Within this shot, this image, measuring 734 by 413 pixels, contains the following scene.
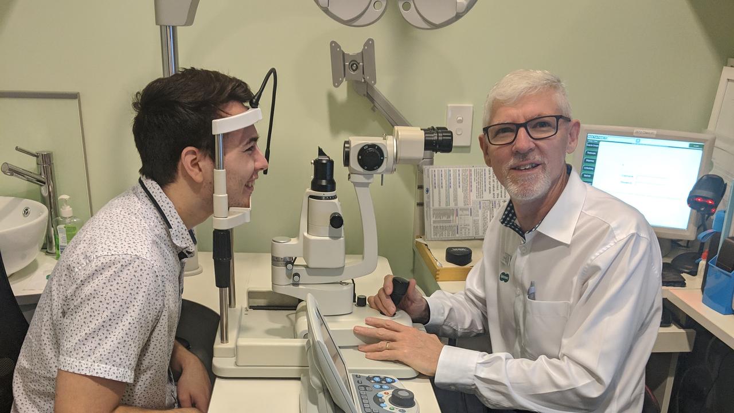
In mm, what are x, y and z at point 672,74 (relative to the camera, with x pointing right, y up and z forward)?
(1162, 501, 2139)

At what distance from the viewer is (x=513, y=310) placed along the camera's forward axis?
4.93 ft

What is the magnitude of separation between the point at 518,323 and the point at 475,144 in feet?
2.92

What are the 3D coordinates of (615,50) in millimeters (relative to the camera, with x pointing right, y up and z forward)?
(927, 582, 2102)

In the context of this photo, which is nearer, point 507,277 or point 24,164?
point 507,277

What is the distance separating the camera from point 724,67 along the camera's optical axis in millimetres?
2119

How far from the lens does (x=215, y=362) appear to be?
1226mm

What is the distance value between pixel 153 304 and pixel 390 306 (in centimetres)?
57

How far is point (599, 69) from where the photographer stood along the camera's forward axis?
212 cm

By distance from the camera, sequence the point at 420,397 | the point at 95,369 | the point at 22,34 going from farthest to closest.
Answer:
the point at 22,34 > the point at 420,397 > the point at 95,369

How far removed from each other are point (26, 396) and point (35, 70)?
1.22m

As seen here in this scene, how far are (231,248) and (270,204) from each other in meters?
0.94

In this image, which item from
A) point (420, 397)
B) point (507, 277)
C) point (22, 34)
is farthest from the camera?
point (22, 34)

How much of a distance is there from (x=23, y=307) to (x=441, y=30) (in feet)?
5.39

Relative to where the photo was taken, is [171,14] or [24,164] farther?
[24,164]

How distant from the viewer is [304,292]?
1326 mm

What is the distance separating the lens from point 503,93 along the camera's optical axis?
138 centimetres

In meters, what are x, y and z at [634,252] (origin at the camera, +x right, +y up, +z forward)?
(0.59, -0.10, 1.25)

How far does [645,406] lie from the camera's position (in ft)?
4.46

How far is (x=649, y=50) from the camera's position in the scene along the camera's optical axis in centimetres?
211

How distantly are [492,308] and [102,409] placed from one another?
1.00m

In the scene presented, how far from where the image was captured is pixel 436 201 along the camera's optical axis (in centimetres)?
210

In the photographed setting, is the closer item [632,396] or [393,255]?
[632,396]
